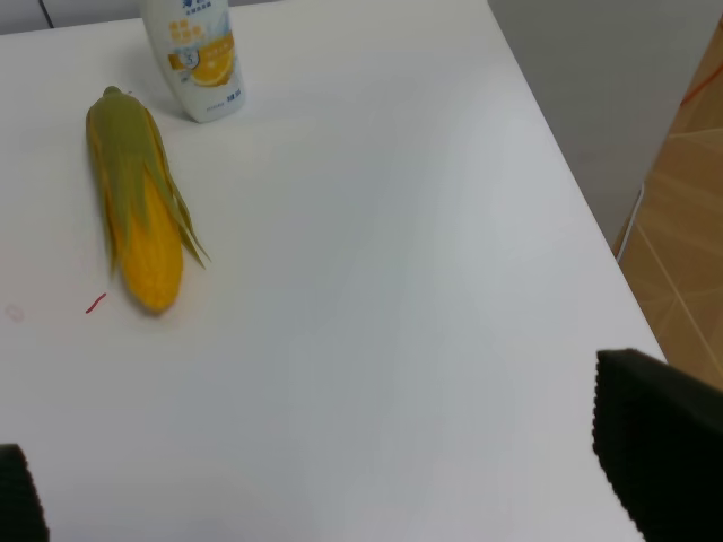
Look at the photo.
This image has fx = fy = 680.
What's the distance from my viewpoint to the point at <418, 304>? (Unit: inches) Digits only.

16.4

What's the straight distance from the corn cob at <136, 221> over to the point at <418, 304>? (Unit: inches) Digits only.

7.0

Please report the distance between the lens and the corn cob at <136, 221>. (Unit: inches) Digits only.

16.3

Would you say the point at <658, 296> sits under 62in away from the camera? Return a boolean.

True

Camera distance of the shampoo bottle at <193, 55>? (Unit: inches) Digits only.

18.2

Find out if the point at <534, 434> is farther than 20in from the camera
Return a boolean.

False

Check: the point at <122, 256> nearer than 30in to camera? Return a boolean.

True

